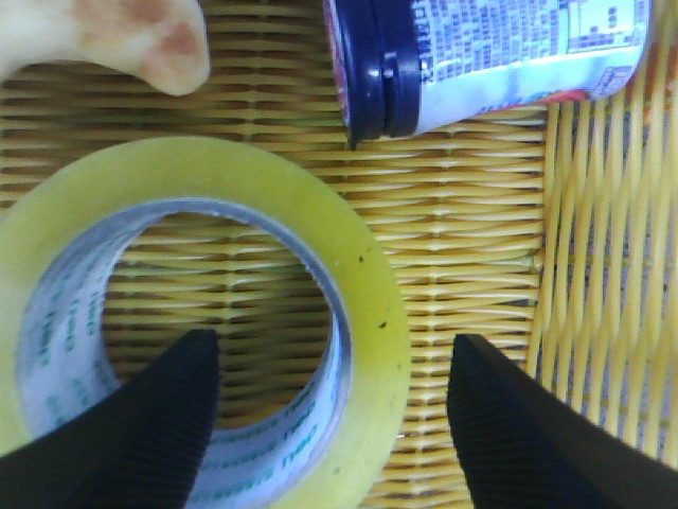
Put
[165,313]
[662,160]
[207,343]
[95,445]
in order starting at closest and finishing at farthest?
[95,445] < [207,343] < [662,160] < [165,313]

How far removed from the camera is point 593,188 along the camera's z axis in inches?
6.70

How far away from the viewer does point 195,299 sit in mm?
178

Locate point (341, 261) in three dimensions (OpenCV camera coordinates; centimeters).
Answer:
(0.2, 0.5, 13.6)

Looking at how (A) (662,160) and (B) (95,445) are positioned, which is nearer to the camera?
(B) (95,445)

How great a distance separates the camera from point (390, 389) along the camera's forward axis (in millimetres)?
139

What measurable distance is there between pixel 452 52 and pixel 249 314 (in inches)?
4.15

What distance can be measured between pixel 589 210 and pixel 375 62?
0.088 meters

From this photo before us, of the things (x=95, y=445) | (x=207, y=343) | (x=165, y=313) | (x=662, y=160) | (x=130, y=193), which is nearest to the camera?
(x=95, y=445)

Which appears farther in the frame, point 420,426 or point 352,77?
point 420,426

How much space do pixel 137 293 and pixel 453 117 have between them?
0.116 metres

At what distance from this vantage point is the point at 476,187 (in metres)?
0.182

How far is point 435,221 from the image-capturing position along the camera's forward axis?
0.600ft

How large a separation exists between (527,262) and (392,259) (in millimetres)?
48

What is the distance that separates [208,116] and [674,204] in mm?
143

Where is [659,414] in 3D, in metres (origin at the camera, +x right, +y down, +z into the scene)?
(0.095, 0.050, 0.154)

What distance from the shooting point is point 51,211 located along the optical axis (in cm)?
13.2

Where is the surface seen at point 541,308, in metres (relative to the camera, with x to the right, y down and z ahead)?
(0.073, 0.023, 0.184)

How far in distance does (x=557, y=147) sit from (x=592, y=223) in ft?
0.093

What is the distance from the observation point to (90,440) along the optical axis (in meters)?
0.070

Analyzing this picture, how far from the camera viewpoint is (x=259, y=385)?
0.184m

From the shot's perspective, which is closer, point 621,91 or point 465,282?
point 621,91

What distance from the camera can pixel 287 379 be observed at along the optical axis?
7.27 inches
